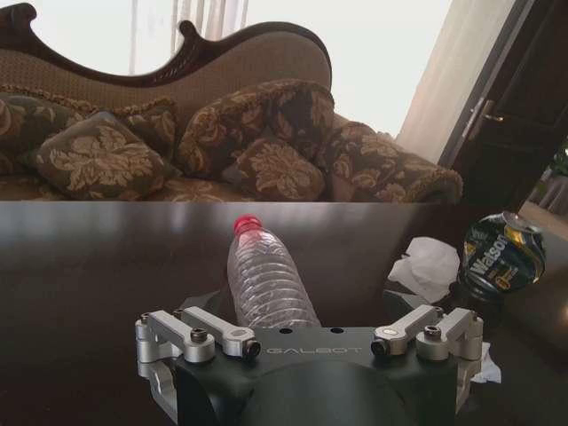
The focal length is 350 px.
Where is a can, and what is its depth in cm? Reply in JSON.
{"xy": [501, 253], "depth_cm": 46.7}
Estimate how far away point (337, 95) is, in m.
2.628
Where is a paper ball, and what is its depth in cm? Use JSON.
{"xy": [428, 266], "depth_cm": 43.3}
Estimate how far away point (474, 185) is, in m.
2.253
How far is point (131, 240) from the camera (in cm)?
39.6
